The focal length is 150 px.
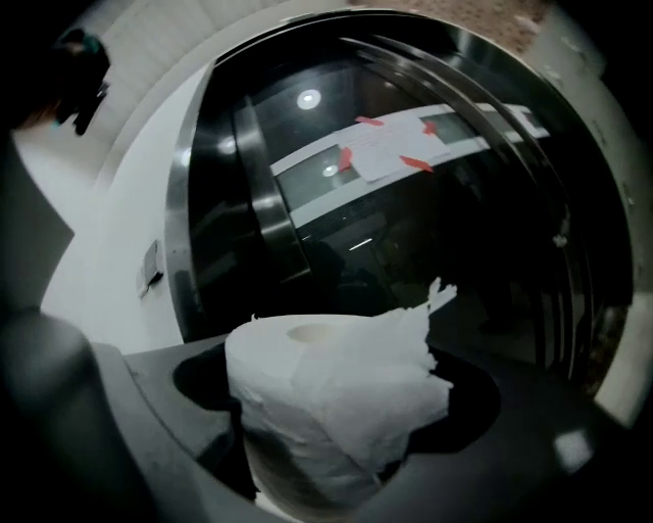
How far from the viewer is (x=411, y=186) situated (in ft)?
1.17

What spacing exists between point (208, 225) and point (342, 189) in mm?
322

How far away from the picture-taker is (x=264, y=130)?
473 millimetres

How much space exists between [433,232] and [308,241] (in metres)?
0.31

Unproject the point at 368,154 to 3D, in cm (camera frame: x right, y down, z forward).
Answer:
(11.8, -30.4, 38.6)

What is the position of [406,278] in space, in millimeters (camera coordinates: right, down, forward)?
(184, 42, 336)

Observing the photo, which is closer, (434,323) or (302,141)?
(434,323)

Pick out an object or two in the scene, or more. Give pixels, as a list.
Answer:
- toilet paper roll (328,397)

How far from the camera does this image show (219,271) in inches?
8.64

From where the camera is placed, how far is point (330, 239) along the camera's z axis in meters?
0.38

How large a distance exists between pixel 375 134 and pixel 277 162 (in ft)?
1.07

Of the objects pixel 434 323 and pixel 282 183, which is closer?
pixel 434 323

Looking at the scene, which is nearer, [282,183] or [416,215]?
[416,215]

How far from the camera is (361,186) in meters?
0.38

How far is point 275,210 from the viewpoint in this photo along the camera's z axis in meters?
0.41

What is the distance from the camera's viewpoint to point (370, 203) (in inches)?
14.59

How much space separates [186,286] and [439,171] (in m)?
0.61

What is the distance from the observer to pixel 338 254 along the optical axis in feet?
1.22
